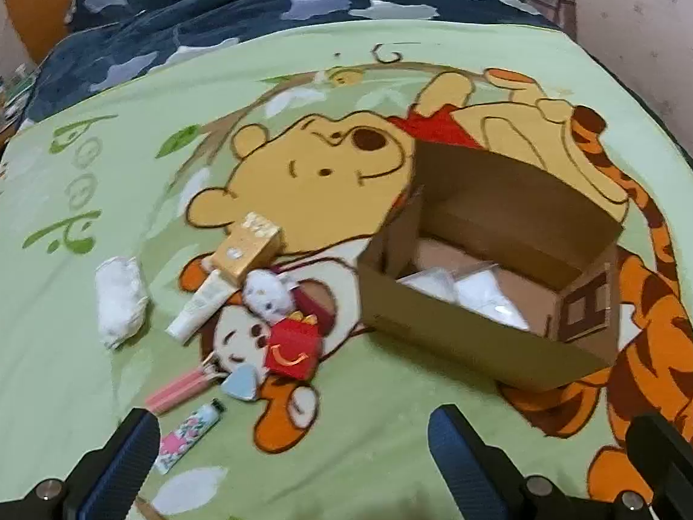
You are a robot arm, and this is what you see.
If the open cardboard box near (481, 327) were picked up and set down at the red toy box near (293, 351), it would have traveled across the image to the left.
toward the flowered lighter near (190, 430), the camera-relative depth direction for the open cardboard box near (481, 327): farther
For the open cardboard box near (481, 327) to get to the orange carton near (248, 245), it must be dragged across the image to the left.
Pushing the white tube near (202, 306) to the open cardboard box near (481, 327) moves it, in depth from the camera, closer
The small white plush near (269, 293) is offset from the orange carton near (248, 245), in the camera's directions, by 28 millimetres right, 59 millimetres down and 29 millimetres back.
